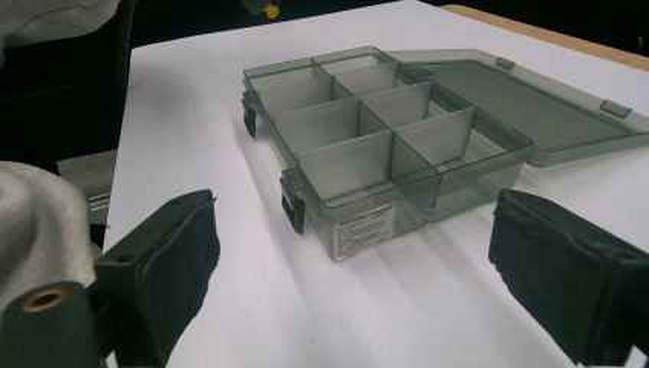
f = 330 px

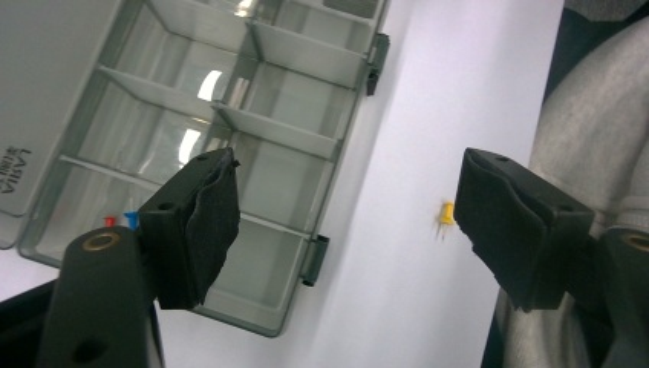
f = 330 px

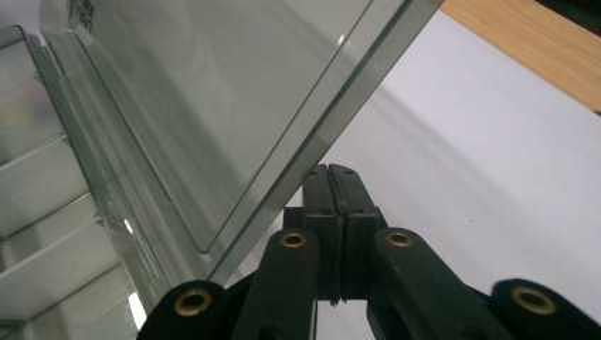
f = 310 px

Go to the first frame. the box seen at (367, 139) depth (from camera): 20 centimeters
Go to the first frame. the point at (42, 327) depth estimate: 5 centimeters
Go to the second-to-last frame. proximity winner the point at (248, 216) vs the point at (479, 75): the point at (248, 216)
